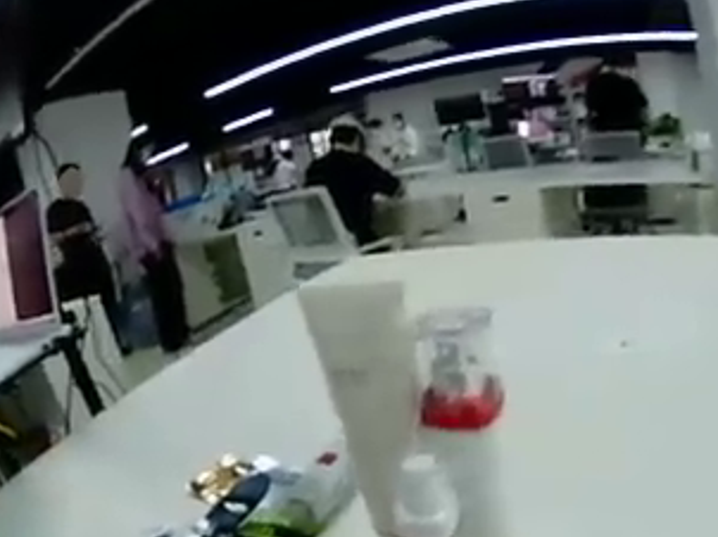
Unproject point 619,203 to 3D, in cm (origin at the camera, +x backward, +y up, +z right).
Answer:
(-306.1, 52.0, 173.8)

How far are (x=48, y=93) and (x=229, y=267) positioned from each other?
9.308ft

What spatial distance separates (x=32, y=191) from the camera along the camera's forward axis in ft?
2.280

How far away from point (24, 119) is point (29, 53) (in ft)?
13.031

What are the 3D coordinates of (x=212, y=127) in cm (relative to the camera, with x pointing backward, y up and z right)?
(-542.9, 167.9, -166.6)

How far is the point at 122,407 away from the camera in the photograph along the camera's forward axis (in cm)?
68.3

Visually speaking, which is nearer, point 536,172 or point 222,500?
point 222,500

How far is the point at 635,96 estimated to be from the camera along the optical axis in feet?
11.775

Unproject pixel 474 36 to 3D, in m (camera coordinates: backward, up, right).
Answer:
(-5.321, 2.792, 1.261)

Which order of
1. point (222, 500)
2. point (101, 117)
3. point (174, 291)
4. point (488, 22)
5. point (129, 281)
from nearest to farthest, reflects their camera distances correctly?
point (222, 500) < point (174, 291) < point (129, 281) < point (101, 117) < point (488, 22)

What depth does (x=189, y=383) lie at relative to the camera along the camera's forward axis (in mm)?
710

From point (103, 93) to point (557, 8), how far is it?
16.195ft

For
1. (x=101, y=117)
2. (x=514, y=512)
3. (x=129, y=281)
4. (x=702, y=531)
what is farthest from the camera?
(x=101, y=117)

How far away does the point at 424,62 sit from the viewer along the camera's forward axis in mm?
5497

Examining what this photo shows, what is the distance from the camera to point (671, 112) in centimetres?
470.8

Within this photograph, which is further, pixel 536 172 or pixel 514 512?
pixel 536 172

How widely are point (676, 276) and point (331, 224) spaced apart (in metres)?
1.796

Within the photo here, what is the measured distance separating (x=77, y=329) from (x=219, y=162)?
4755 millimetres

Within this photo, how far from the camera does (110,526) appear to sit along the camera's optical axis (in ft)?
1.266

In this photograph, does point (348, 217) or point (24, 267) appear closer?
point (24, 267)

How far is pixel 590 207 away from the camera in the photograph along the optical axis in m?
3.146

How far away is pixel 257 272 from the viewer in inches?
127.69

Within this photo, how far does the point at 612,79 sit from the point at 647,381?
4125 mm
